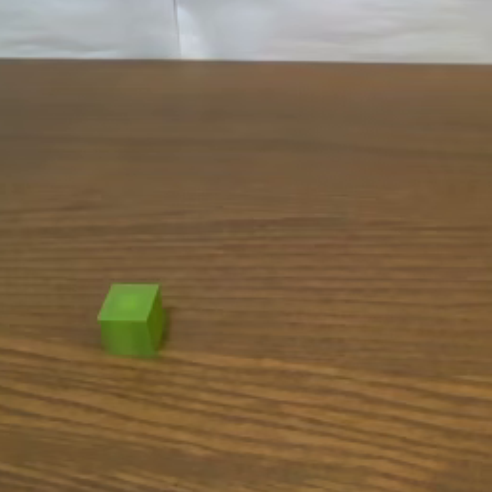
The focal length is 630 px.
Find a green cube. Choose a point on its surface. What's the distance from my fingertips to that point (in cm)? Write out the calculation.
Where the fingertips would meet: pixel (283, 362), depth: about 9.9 cm
Green cube: pixel (134, 313), depth: about 32.3 cm
Ahead = object depth - fingertip depth = 32.3 - 9.9 = 22.4 cm
Right of the fingertips: about -7.6 cm
Down from the fingertips: about 4.3 cm
Straight-line distance = sqrt(ahead^2 + right^2 + down^2) = sqrt(22.4^2 + (-7.6)^2 + 4.3^2) = 24.0 cm
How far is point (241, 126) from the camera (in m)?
0.54
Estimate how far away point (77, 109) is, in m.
0.58
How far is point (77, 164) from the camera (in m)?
0.50
